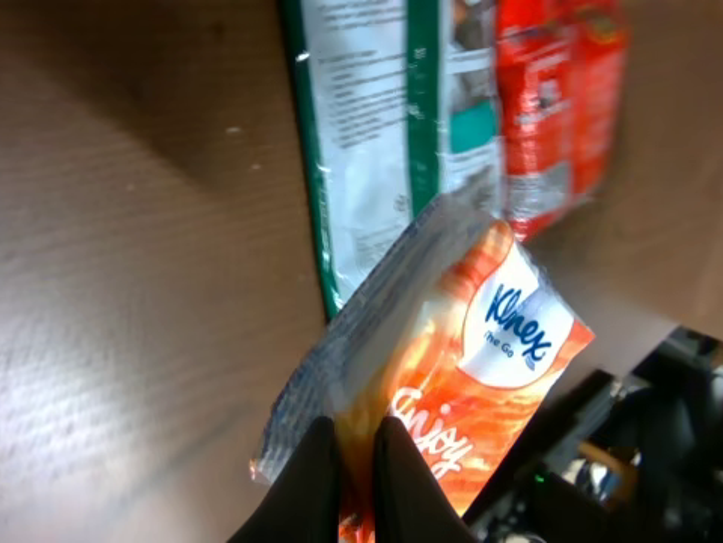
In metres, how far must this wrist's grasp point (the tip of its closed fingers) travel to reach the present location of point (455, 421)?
0.03

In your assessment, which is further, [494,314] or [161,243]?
[161,243]

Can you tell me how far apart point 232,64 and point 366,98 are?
0.06 m

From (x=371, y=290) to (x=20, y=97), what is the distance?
119 mm

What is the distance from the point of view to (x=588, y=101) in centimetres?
28.7

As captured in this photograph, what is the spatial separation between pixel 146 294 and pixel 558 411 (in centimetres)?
47.6

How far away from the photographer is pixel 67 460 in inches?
7.19

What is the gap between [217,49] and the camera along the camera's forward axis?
0.17 m

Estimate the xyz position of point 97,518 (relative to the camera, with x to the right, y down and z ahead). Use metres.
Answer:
(-0.110, 0.103, 0.199)

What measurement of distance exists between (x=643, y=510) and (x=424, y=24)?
0.41 meters

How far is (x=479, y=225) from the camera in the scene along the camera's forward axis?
0.11 m

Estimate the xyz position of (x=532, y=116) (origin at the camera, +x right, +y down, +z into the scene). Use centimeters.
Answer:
(9.4, -8.5, 27.1)

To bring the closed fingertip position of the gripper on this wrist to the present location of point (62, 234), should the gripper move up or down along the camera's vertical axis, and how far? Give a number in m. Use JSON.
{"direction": "up", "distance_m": 0.046}

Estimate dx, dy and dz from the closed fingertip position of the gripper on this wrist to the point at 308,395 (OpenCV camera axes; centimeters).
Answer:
(-0.8, -0.8, 0.6)

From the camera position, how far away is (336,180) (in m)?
0.22

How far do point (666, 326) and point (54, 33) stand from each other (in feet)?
2.73

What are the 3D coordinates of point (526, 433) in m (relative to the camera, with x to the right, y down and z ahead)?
(0.160, 0.158, 0.478)

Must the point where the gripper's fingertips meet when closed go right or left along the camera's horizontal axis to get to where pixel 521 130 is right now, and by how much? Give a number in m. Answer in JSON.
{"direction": "right", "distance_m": 0.093}

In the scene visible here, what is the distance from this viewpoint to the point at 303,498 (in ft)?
0.21

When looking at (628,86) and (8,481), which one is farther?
(628,86)

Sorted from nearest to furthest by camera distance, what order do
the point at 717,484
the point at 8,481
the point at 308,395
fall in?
the point at 308,395 < the point at 8,481 < the point at 717,484

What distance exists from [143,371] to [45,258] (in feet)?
0.20

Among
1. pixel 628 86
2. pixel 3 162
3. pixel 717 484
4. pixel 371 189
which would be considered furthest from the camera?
pixel 628 86

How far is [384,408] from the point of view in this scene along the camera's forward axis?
9.1cm

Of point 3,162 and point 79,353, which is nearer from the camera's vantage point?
point 3,162

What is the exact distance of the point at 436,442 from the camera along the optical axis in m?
0.11

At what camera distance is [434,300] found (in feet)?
0.33
